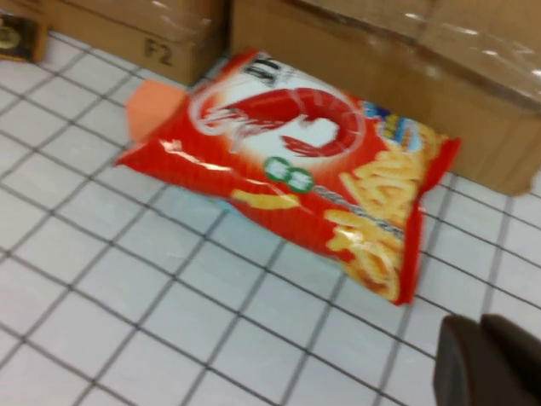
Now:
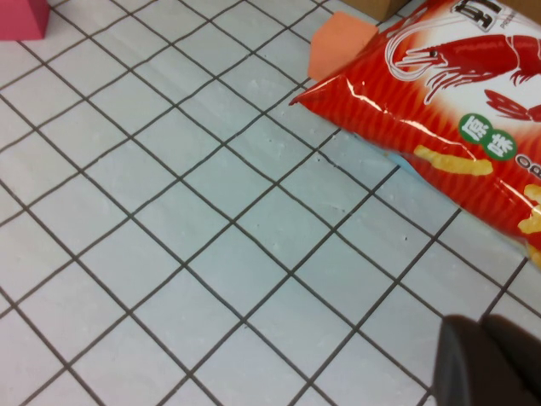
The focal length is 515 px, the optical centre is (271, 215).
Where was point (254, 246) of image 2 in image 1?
[96, 308]
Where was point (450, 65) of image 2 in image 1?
[247, 118]
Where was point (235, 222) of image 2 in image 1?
[74, 287]
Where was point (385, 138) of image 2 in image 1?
[205, 186]
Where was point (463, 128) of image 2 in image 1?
[267, 169]
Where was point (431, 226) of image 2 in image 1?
[262, 259]
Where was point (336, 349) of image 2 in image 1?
[189, 389]
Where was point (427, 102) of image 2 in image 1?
[233, 151]
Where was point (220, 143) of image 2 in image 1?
[47, 213]
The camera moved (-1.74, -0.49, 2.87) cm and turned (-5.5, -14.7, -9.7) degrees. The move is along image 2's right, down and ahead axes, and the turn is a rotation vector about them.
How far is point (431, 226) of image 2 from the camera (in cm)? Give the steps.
Match in image 1: (262, 259)
Lens distortion: small
Without the rotation = (262, 259) rotated by (5.5, 14.7, 9.7) degrees = (392, 219)
Parallax in x = 392 − 431 = -39 px
Pixels from centre = 392 − 271 = 121 px
Depth = (focal length × move right − pixels from centre × move ahead) ÷ parallax = (515 × (-1.74) − 121 × 2.87) ÷ (-39) = (-896.1 − 347.27) ÷ (-39) = -1243.37 ÷ (-39) = 31.9 cm
